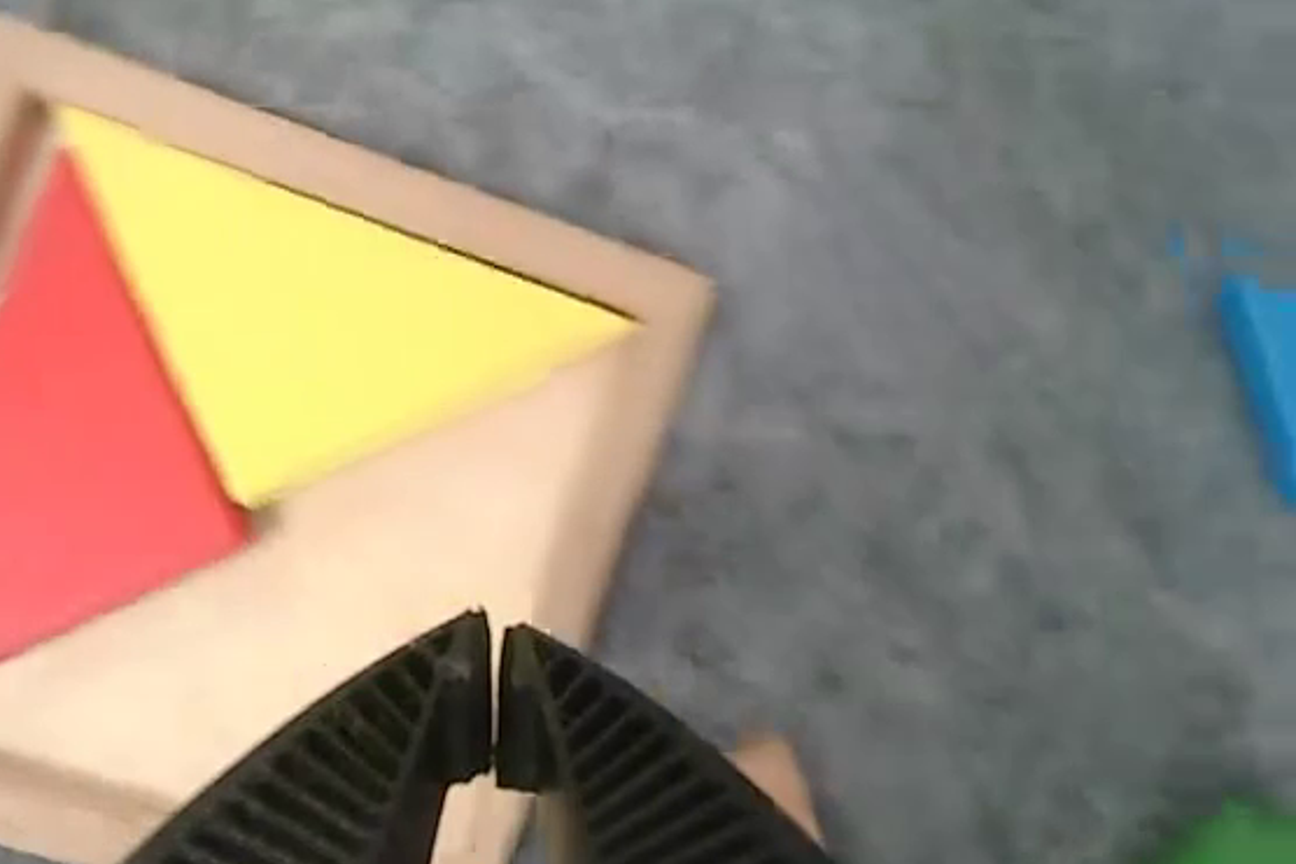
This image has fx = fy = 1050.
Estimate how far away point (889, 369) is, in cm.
18.3
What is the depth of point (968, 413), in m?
0.184
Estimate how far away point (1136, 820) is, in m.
0.187
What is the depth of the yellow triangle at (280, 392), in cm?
16.5
